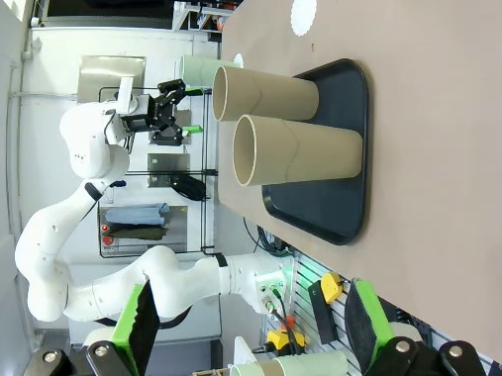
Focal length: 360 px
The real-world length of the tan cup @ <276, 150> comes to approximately 168 millimetres.
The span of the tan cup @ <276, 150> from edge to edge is 71 millimetres.
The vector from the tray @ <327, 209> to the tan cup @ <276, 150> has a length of 187 millimetres.
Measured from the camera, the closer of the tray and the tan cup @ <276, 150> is the tan cup.
